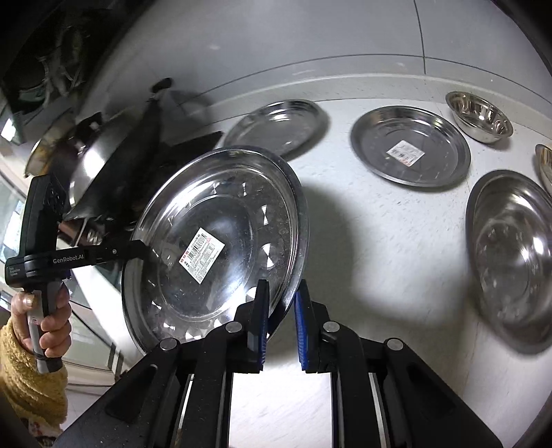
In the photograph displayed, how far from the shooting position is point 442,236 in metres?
0.175

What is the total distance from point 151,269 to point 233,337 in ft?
0.583

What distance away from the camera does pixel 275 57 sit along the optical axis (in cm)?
31.3

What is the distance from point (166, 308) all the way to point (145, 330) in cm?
3.6

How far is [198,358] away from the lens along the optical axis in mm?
59

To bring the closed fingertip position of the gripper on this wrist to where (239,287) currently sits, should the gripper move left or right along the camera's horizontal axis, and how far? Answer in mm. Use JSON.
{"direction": "left", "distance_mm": 30}

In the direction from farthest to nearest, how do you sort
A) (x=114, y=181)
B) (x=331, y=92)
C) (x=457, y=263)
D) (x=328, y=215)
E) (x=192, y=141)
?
(x=192, y=141) → (x=331, y=92) → (x=114, y=181) → (x=328, y=215) → (x=457, y=263)

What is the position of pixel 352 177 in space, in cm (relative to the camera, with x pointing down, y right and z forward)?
(-6.9, 9.6, 25.3)

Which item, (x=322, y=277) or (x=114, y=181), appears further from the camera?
(x=114, y=181)

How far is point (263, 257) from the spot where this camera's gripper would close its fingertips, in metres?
0.037

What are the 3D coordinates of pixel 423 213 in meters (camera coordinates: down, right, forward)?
(-0.021, 0.163, 0.195)

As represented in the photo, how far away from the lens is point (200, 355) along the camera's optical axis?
6.1 cm

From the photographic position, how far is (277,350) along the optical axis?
0.188 m

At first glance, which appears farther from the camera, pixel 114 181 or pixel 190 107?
pixel 190 107

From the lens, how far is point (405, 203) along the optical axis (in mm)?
209

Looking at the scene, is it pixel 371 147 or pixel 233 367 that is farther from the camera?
pixel 371 147

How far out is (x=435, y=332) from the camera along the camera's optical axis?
13.8 cm

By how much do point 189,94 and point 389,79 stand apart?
481mm

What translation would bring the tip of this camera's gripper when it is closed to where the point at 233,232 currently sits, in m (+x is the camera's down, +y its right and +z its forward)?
(-0.036, -0.039, 0.055)

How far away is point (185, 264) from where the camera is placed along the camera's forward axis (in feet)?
0.628

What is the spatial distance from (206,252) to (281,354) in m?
0.124

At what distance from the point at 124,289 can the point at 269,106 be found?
41.6 cm

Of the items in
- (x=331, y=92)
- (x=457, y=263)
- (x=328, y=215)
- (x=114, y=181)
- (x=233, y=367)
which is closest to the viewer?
(x=233, y=367)

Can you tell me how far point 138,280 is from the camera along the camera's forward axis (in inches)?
7.73

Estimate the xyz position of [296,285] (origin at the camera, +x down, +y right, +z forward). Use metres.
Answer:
(0.031, 0.011, 0.119)

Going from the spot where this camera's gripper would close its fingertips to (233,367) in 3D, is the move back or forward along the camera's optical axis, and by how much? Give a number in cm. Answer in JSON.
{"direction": "back", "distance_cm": 6.1}

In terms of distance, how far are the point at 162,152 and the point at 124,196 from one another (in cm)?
13.8
